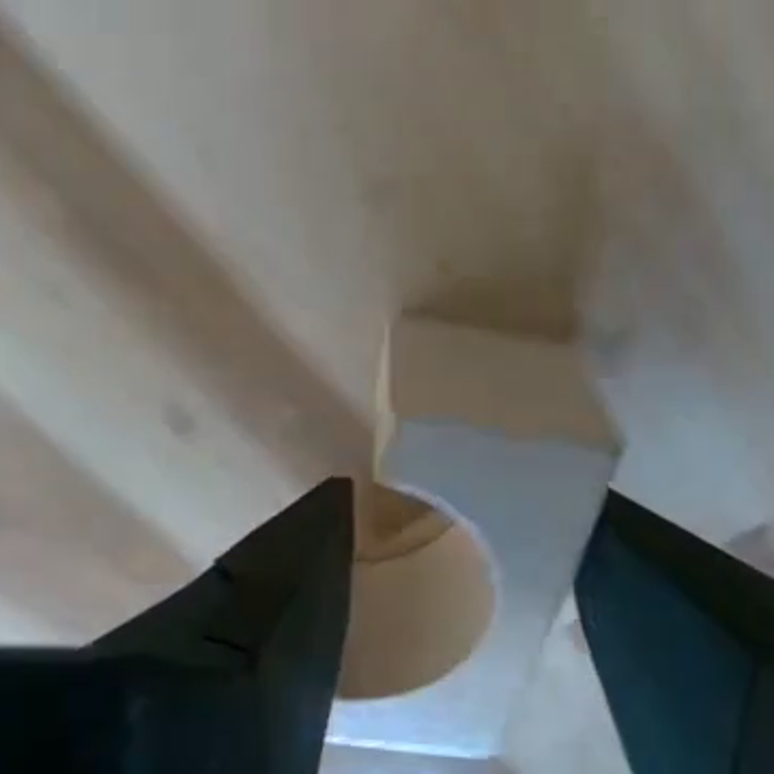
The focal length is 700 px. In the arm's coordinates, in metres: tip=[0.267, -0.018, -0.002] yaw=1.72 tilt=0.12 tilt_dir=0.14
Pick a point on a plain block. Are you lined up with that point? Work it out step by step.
Plain block: pixel (482, 439)
Where the gripper would land: (471, 515)
Gap right in the image ≈ -0.001 m
Gap up in the image ≈ 0.026 m
Image right, in the arm's axes = (cos(yaw), sin(yaw)) = (cos(1.72), sin(1.72)) = (-0.149, 0.989)
Image up, in the arm's axes = (-sin(yaw), cos(yaw)) = (-0.989, -0.149)
Move = gap right * image right + gap up * image up = -0.001 * (-0.149, 0.989) + 0.026 * (-0.989, -0.149) = (-0.026, -0.005) m
Goal = tip + move = (0.267, -0.018) + (-0.026, -0.005) = (0.241, -0.023) m
Length of the move = sqrt((-0.026)^2 + (-0.005)^2) = 0.026 m
Lined up (within 0.02 m)? 0.026 >= 0.02, so no
